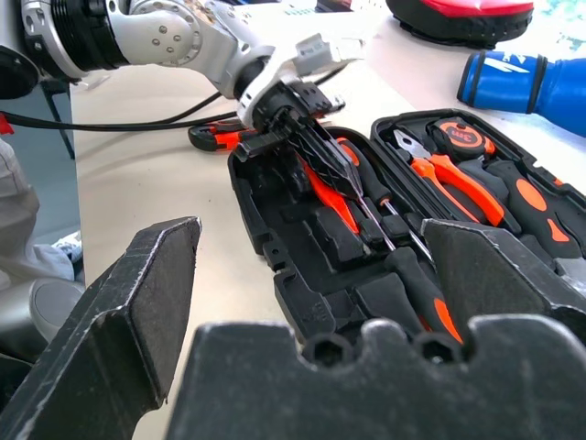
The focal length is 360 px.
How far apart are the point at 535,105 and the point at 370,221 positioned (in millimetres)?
288

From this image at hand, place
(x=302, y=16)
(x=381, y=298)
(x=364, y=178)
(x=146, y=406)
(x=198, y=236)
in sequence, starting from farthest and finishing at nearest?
(x=302, y=16), (x=364, y=178), (x=381, y=298), (x=198, y=236), (x=146, y=406)

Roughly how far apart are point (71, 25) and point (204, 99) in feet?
0.55

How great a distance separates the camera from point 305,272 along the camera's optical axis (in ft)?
0.80

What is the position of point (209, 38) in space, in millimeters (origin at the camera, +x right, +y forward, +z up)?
(-60, 271, 137)

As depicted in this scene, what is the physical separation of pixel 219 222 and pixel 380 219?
0.413 feet

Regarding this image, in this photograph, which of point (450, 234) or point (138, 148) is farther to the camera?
point (138, 148)

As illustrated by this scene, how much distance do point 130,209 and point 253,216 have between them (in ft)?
0.34

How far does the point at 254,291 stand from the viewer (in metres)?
0.24

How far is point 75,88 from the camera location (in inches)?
15.79

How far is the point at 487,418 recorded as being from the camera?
4.3cm

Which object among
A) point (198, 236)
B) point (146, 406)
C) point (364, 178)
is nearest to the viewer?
point (146, 406)

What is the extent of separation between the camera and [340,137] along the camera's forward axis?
342mm

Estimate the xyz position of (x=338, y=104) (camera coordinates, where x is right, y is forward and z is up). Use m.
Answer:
(0.041, 0.299, 0.096)

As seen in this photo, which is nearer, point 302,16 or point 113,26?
point 113,26

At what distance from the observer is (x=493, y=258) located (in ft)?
0.23

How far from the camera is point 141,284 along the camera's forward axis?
63 mm

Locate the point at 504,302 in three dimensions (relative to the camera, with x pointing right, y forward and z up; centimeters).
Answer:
(4.1, 6.7, -1.5)

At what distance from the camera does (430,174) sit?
12.06 inches

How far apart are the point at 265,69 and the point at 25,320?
32.8cm

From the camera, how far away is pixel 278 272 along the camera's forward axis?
0.25m

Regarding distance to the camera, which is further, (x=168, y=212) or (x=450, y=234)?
(x=168, y=212)

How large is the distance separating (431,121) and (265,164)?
189 mm
